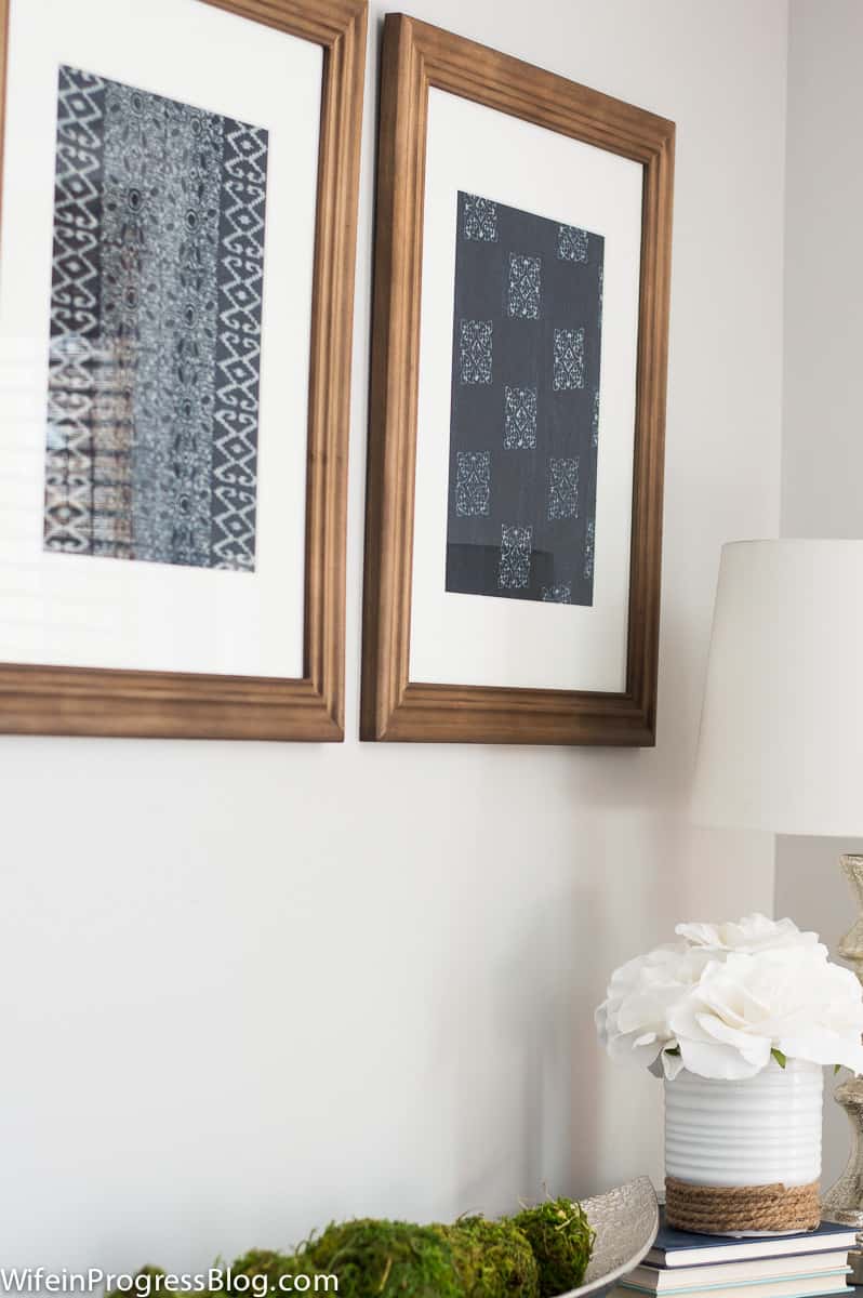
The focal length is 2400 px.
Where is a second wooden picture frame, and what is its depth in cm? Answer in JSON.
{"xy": [512, 404], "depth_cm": 164.8}
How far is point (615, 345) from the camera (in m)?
1.730
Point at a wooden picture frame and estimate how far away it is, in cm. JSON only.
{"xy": [397, 398], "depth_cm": 156.8}
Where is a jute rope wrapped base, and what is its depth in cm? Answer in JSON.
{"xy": [741, 1207], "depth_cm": 154.7}
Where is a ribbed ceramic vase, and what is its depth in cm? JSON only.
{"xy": [745, 1151], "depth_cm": 154.6}
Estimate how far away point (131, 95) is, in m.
1.429
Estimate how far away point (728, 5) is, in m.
1.858
